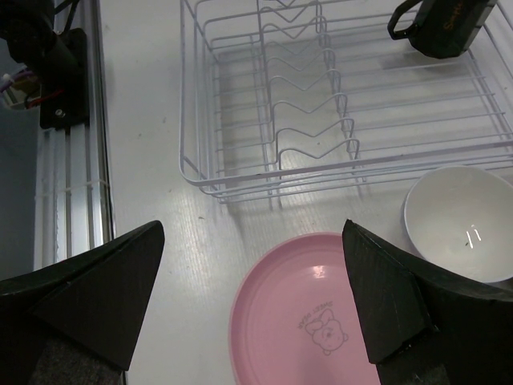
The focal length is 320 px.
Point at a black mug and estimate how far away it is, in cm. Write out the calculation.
Position in the image: (446, 26)
Opposite edges: (388, 29), (478, 29)
Apparent size = 478 - 388 = 90 px
True size ≈ 10.8 cm
Depth = focal length * true size / apparent size = 320 * 10.8 / 90 = 38.4 cm
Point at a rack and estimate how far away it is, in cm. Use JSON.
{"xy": [303, 100], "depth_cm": 44.7}
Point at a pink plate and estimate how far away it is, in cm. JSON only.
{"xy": [296, 332], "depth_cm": 32.5}
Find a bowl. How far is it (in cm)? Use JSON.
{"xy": [458, 206], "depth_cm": 33.3}
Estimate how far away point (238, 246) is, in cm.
37.1
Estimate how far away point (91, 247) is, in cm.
38.4
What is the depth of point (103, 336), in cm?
9.6
